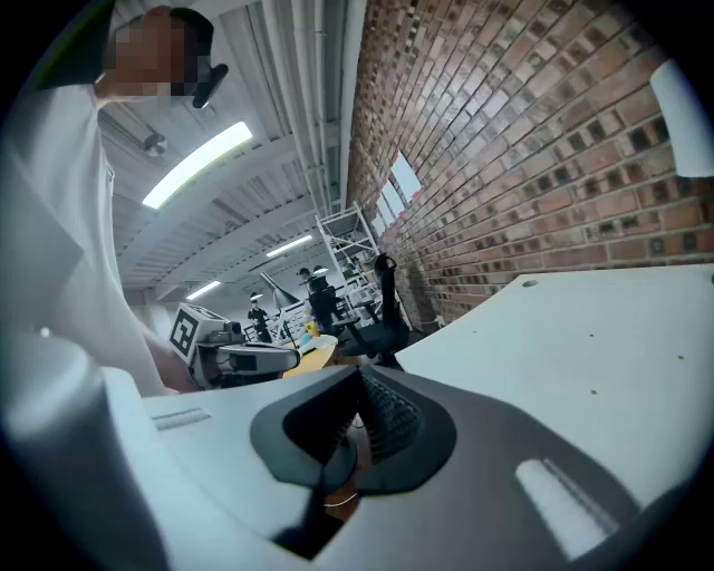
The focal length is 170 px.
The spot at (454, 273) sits 0.98 m from the camera.
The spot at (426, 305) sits 1.57 m from the camera.
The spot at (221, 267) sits 3.78 m from the camera.
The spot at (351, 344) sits 1.48 m from the camera.
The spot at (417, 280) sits 1.56 m from the camera.
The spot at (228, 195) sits 2.19 m from the camera.
